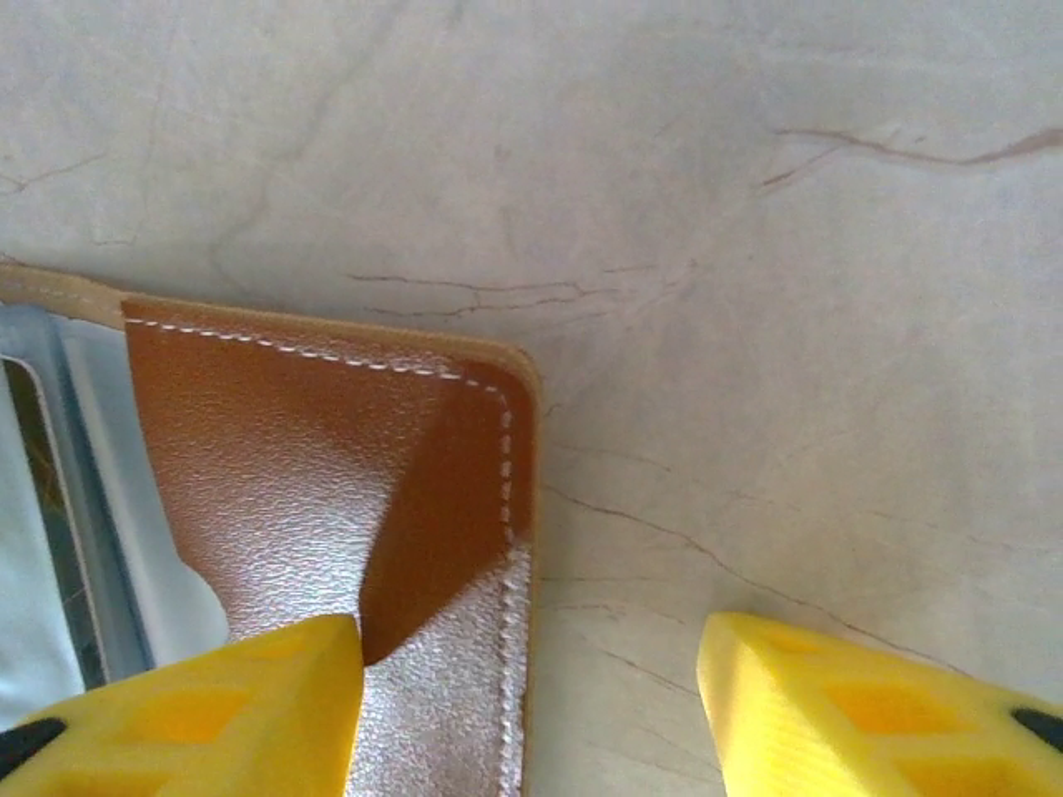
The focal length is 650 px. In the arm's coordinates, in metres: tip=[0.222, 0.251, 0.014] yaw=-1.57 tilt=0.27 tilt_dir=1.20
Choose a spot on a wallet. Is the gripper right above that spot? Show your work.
Wallet: at (326, 465)
Going straight down, the gripper lands at: (534, 646)
Error right in the image ≈ -0.029 m
Error up in the image ≈ 0.026 m
Image right, in the arm's axes = (cos(yaw), sin(yaw)) = (cos(-1.57), sin(-1.57)) = (0.001, -1.000)
Image up, in the arm's axes = (-sin(yaw), cos(yaw)) = (1.000, 0.001)
Move = error right * image right + error up * image up = -0.029 * (0.001, -1.000) + 0.026 * (1.000, 0.001) = (0.026, 0.029) m
Target = tip + move = (0.222, 0.251) + (0.026, 0.029) = (0.248, 0.280) m
Distance to move = sqrt(0.026^2 + 0.029^2) = 0.039 m
Lined up (within 0.02 m)? 0.039 >= 0.02, so no
